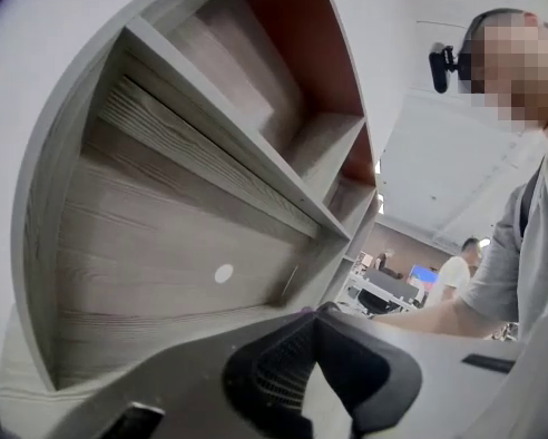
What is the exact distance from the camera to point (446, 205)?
2309 mm

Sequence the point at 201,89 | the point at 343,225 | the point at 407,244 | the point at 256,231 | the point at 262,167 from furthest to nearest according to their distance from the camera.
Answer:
the point at 407,244, the point at 343,225, the point at 256,231, the point at 262,167, the point at 201,89

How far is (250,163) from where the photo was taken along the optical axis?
0.247 meters

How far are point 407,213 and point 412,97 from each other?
11.432 feet

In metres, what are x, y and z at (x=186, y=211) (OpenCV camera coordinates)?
(-0.141, -0.014, 0.262)

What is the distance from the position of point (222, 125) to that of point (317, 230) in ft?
1.593

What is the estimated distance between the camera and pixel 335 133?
0.303 meters

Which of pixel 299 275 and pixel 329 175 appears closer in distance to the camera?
pixel 329 175

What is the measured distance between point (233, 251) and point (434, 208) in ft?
13.956

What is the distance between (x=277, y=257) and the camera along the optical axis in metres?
0.500

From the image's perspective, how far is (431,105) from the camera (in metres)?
1.140

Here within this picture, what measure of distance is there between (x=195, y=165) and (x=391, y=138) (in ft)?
9.225

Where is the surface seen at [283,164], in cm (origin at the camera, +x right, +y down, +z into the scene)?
(1.0, -6.5, 19.3)

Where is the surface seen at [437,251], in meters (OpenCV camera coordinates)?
(4.950, 0.923, 3.644)

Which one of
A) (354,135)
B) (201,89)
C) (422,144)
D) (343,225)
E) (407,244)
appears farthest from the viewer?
(407,244)

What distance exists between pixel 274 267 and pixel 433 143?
2596 millimetres

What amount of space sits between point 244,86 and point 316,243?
0.502 metres

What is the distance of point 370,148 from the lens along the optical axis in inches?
14.14

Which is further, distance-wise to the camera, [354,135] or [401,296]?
[401,296]

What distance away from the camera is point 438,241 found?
3.632 meters

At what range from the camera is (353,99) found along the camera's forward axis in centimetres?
25.7

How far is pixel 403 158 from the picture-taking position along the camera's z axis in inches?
86.57
